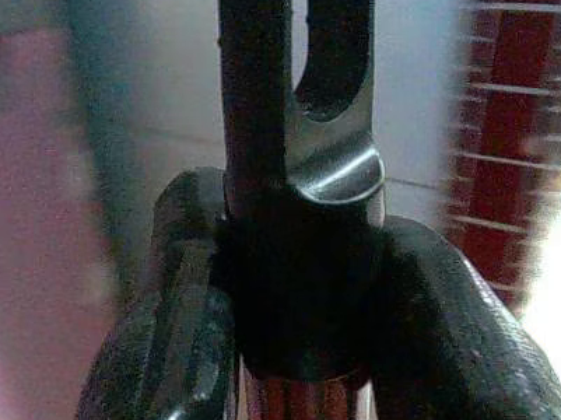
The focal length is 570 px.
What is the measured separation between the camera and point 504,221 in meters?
0.40

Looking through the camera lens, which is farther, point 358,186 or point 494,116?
point 494,116

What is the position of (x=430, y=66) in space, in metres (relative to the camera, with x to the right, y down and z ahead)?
(0.098, -0.095, 0.377)

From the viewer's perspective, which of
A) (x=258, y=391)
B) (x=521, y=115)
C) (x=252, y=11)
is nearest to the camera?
(x=252, y=11)

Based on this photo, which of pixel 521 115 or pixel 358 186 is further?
pixel 521 115

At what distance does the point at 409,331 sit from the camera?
69 mm

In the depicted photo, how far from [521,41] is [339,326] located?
0.32 meters

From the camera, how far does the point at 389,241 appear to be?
0.08 m

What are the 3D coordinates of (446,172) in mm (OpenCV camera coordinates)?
(117, -26, 405)

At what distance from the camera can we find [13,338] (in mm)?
437

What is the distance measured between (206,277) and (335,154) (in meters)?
0.02

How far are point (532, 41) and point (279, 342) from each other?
1.061 ft

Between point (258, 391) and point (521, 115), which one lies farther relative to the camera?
point (521, 115)

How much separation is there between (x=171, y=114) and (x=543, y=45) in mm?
308

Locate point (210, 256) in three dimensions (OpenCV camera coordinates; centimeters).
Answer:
(-0.9, 0.6, 7.5)

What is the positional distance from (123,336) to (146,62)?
47.0 cm

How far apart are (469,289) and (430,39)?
0.33m

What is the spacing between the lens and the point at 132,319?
2.60 inches

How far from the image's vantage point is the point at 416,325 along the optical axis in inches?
2.69

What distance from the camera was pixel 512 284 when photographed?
0.42 metres

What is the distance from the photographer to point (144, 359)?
0.199 feet

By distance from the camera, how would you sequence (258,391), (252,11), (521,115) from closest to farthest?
(252,11), (258,391), (521,115)

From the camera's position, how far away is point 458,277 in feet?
0.23
